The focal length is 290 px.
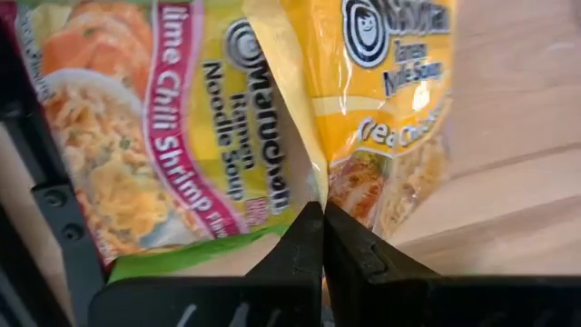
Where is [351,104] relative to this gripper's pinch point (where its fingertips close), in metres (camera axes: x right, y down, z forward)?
(0.012, -0.043, 0.002)

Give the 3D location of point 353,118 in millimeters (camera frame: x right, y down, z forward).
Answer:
(23, -18, 112)

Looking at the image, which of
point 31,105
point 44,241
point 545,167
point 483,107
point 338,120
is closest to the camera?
point 338,120

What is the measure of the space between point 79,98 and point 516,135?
0.870ft

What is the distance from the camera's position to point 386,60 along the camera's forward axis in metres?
0.117

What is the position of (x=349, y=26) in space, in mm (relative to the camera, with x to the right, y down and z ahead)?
(21, -52, 110)

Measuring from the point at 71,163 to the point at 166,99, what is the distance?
49 millimetres

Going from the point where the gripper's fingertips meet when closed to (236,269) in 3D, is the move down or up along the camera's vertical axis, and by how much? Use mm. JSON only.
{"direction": "down", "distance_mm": 53}

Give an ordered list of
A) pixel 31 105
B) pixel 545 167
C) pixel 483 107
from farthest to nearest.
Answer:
pixel 545 167
pixel 483 107
pixel 31 105

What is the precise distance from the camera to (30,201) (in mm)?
166

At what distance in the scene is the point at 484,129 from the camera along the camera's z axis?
0.667 feet

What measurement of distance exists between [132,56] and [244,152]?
0.209 feet

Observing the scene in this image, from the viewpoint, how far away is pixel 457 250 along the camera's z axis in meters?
0.234

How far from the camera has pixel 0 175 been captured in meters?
0.160

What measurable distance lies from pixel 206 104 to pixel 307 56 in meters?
0.054

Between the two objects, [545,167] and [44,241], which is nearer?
[44,241]

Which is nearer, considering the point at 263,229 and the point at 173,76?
the point at 173,76

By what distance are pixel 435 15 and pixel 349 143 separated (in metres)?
0.074

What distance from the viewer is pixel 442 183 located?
0.211 metres

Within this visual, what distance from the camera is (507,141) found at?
210 mm

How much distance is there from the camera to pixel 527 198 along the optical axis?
0.755 ft

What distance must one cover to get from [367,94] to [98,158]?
0.117 m

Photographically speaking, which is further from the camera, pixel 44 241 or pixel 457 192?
pixel 457 192

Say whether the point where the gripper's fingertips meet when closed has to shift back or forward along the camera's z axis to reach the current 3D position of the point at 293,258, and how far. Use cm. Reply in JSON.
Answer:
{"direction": "back", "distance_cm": 4.6}

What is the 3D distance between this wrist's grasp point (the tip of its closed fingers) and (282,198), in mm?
54

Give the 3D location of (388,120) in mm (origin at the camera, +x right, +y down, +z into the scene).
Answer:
(40, -19, 121)

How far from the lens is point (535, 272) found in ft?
0.850
